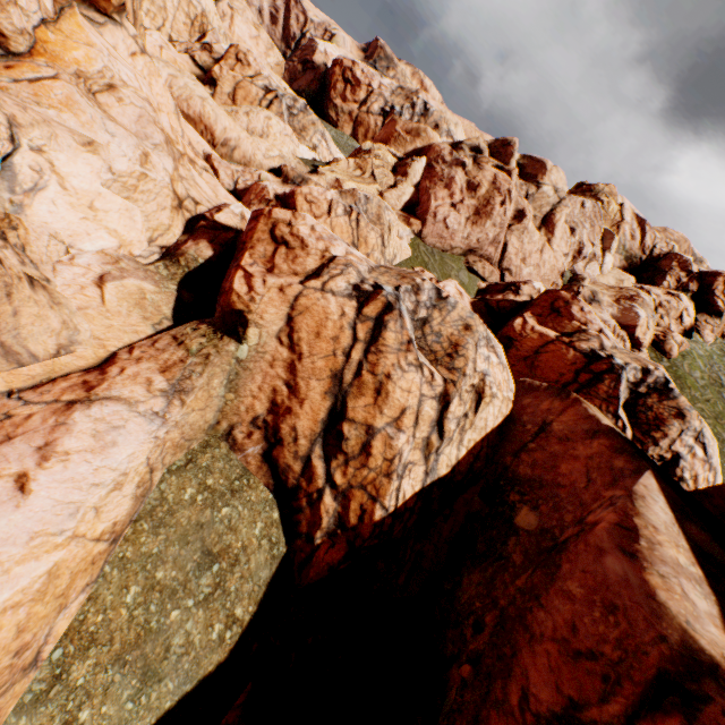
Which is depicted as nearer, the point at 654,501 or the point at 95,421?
the point at 95,421

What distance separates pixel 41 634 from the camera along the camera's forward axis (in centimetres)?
644

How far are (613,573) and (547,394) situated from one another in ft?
26.8

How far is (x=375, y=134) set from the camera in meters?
72.2

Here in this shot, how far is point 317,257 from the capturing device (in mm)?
12406

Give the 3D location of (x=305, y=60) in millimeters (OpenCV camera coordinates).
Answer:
(-11639, -61420, 73750)

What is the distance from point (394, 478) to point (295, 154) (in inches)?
877

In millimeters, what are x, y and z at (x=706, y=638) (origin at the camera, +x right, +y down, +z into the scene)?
(6339, 5086, 6684)

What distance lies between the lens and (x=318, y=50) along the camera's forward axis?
244 ft

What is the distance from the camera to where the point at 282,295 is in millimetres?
11336

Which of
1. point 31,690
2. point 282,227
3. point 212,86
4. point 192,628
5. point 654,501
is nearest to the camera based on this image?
point 31,690

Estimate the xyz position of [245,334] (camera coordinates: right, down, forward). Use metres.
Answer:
(-3.55, -0.84, 10.96)

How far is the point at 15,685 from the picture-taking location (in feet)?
20.1

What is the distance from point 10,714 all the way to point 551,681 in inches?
389

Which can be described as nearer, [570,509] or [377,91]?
[570,509]

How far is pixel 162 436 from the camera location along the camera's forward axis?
9195mm

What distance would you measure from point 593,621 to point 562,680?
1.29 m

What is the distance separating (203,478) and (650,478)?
12.5 metres

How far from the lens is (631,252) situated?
3988cm

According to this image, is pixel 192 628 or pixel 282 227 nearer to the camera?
pixel 192 628

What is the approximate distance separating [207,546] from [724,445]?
3506 centimetres

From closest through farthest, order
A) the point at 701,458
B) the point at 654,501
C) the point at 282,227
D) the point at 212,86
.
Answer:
the point at 654,501, the point at 282,227, the point at 701,458, the point at 212,86

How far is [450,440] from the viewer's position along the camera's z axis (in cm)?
1209
